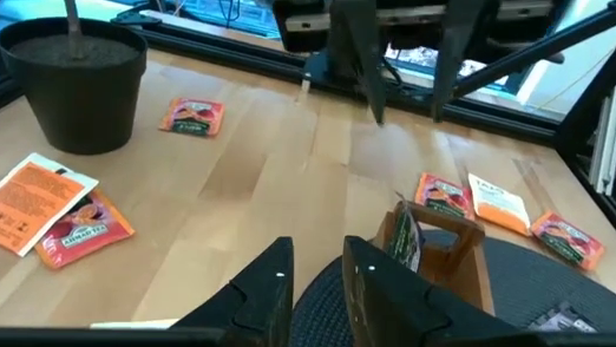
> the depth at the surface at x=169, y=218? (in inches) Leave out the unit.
12.7
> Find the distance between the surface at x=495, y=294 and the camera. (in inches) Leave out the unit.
13.2
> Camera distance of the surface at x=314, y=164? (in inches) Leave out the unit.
17.2
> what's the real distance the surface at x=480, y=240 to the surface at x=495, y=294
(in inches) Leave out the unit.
2.6
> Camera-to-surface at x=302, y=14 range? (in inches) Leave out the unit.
10.8
